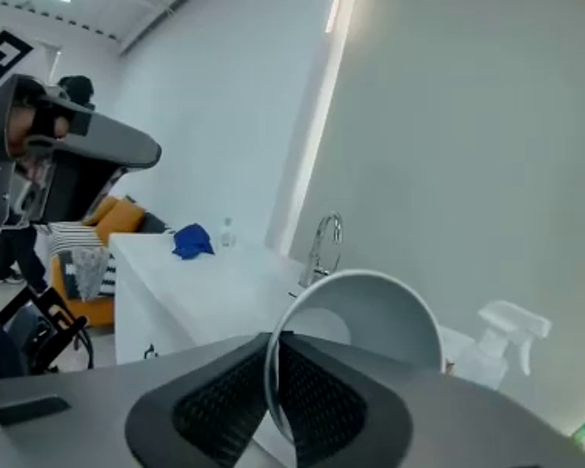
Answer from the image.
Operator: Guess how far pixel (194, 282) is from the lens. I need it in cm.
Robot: ~60.3 cm
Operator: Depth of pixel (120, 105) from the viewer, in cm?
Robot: ~224.3 cm
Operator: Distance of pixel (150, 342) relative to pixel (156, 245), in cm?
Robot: ~32.5 cm
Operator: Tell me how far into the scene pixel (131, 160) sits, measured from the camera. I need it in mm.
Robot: ~160 mm
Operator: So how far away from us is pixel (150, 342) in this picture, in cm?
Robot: ~54.6 cm
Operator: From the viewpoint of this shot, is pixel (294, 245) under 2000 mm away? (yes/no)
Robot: yes
